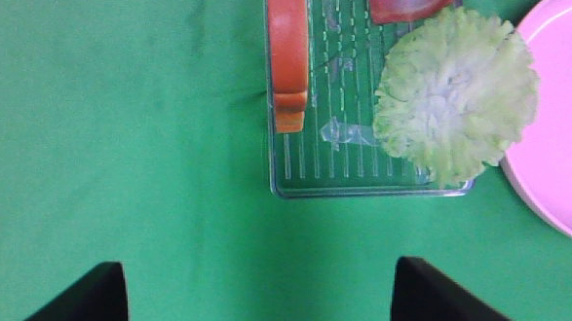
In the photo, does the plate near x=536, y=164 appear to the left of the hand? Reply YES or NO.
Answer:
NO.
